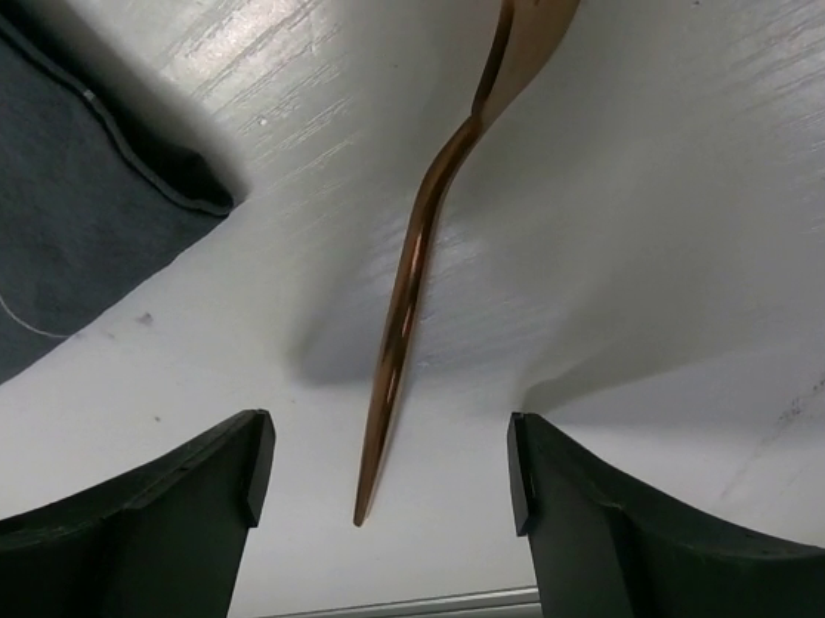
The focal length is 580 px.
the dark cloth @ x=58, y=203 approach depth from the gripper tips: 2.2 cm
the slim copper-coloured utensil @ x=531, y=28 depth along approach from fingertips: 1.2 cm
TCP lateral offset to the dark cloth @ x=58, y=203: left: 7.0 cm
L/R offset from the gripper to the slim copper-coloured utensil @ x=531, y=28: right: 2.4 cm
